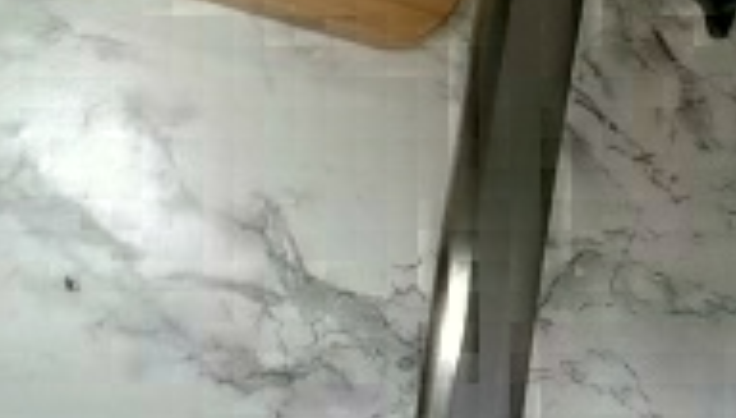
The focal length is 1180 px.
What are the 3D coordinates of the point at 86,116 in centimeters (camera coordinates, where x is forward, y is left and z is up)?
(33.0, 7.4, 2.4)

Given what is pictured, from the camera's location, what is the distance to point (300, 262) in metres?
0.335

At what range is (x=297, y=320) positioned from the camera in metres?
0.335

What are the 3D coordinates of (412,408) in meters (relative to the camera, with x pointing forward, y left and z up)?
(0.338, -0.012, -0.057)

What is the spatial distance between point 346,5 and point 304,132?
1.53 inches

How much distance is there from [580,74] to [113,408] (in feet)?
0.522

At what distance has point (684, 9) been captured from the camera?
342mm

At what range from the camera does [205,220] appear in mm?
333

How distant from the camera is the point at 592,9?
0.339 m

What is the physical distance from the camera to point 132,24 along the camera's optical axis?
33.0 centimetres

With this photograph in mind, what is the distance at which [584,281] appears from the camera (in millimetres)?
341

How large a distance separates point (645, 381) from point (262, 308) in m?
0.113

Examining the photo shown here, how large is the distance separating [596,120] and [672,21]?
38 millimetres

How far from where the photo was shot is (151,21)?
0.331 m

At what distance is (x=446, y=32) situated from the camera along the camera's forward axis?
33.6 cm

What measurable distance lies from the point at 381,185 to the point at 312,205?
0.78 inches

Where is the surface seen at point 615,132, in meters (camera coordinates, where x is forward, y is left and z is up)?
(0.341, -0.072, 0.023)
